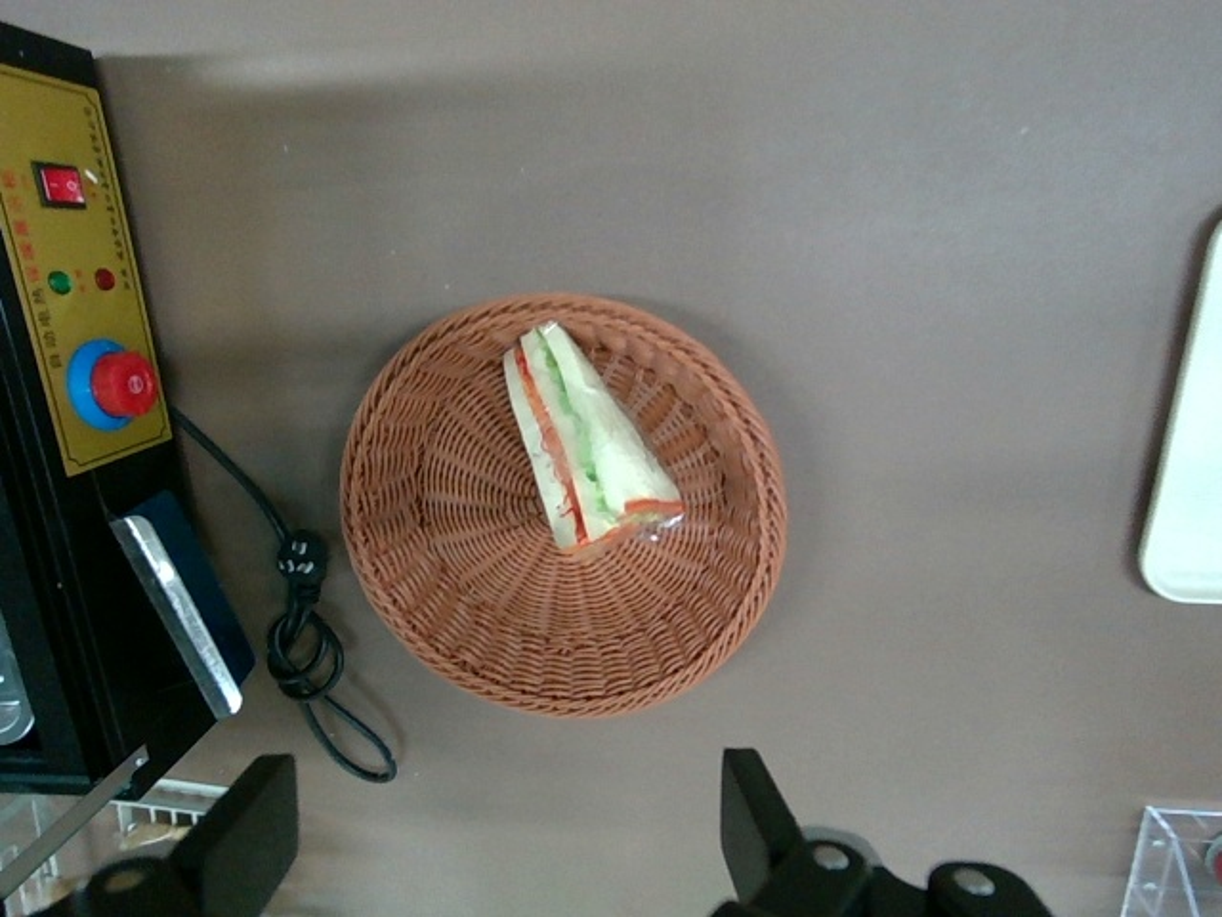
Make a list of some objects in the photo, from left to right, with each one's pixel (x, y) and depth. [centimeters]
black and yellow machine: [121, 644], 47.4 cm
white wire basket: [149, 826], 64.4 cm
wicker basket: [445, 532], 53.9 cm
sandwich: [598, 482], 40.4 cm

